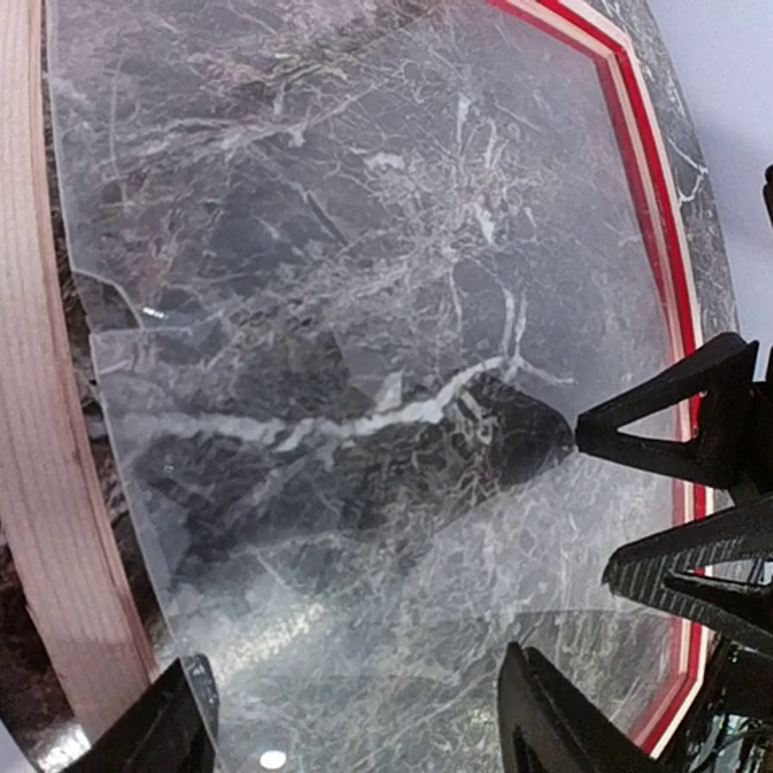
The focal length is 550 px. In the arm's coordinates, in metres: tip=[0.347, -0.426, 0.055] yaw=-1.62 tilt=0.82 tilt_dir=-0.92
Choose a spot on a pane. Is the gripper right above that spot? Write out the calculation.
Pane: pixel (356, 245)
Going straight down, the gripper lands at: (257, 627)
Gap right in the picture: about 0.030 m
Gap up in the picture: about 0.096 m
Picture right, in the arm's axes = (cos(yaw), sin(yaw)) = (cos(-1.62), sin(-1.62)) = (-0.049, -0.999)
Picture up, in the arm's axes = (-sin(yaw), cos(yaw)) = (0.999, -0.049)
Move = gap right * picture right + gap up * picture up = 0.030 * (-0.049, -0.999) + 0.096 * (0.999, -0.049) = (0.094, -0.035) m
New position = tip + move = (0.347, -0.426) + (0.094, -0.035) = (0.441, -0.461) m
Distance to move = sqrt(0.094^2 + (-0.035)^2) = 0.100 m
Lined up (within 0.02 m)? 0.100 >= 0.02, so no
